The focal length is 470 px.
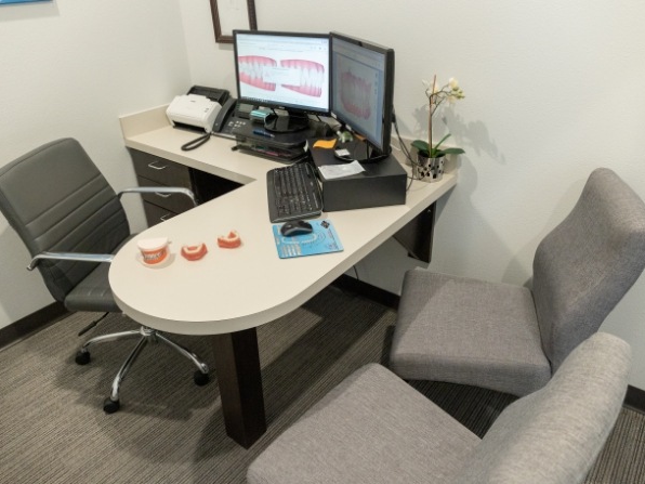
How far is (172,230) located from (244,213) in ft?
0.77

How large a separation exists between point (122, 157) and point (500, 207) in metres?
1.83

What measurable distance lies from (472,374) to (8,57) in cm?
210

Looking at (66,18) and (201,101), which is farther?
(201,101)

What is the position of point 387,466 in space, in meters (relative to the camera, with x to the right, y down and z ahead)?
(0.15, 0.52, 1.10)

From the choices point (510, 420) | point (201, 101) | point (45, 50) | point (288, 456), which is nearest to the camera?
point (510, 420)

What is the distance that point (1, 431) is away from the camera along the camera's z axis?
177 cm

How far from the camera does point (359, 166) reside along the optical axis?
1.58 m

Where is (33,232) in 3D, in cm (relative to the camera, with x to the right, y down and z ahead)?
(-101, -3, 164)

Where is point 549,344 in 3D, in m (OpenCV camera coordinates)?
(0.66, 0.30, 1.38)

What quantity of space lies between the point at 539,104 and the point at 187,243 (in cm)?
123

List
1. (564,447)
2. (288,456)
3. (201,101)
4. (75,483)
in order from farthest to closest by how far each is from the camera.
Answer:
1. (201,101)
2. (75,483)
3. (288,456)
4. (564,447)

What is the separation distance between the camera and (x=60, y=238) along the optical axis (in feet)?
5.70

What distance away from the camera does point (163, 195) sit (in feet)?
7.61

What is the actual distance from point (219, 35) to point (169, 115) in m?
0.47

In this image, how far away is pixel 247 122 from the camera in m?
2.25

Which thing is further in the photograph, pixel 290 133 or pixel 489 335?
pixel 290 133

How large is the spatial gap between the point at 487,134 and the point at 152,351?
168cm

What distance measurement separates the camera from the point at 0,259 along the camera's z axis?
2.08m

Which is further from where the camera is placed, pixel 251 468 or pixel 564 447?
pixel 251 468

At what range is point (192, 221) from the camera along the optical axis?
4.98 feet

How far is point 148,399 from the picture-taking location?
1.88m

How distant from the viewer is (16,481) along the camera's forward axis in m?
1.59
